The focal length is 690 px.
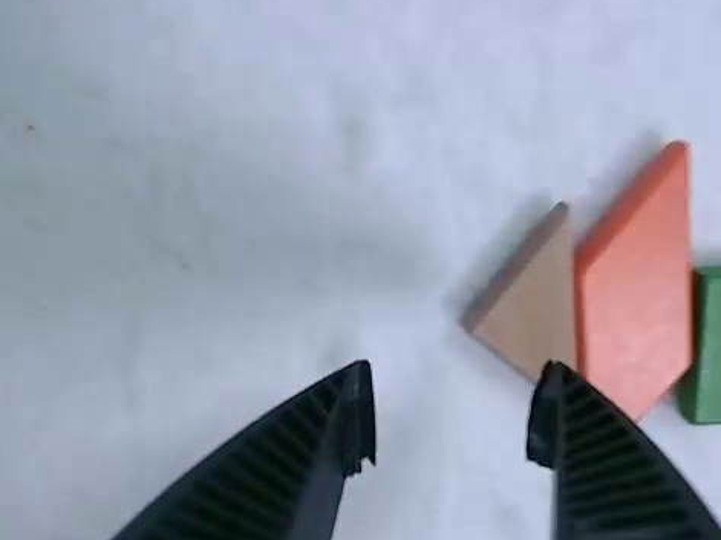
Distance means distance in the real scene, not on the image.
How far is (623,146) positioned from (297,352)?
3.35 inches

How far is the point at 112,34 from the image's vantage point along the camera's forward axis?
146 millimetres

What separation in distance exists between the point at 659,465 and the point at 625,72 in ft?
0.278

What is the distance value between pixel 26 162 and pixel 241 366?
62 millimetres

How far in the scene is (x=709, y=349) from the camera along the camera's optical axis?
0.145 metres

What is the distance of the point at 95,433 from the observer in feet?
0.535

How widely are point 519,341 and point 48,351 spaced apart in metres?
0.105

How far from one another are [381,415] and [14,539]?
3.64 inches

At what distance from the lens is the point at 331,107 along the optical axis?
0.147 metres

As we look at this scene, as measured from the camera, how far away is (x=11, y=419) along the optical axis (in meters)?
0.163

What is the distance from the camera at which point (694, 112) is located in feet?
0.473

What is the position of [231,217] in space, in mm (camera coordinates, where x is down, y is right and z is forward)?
(-11, -28, 152)

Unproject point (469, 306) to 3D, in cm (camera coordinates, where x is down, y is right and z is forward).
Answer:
(0.8, 2.5, 15.4)

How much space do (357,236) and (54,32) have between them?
74mm

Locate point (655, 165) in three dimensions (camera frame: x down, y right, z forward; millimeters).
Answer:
(-22, 63, 144)

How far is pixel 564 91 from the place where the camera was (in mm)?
144

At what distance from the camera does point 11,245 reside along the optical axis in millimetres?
155

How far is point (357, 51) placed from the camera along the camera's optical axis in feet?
0.474
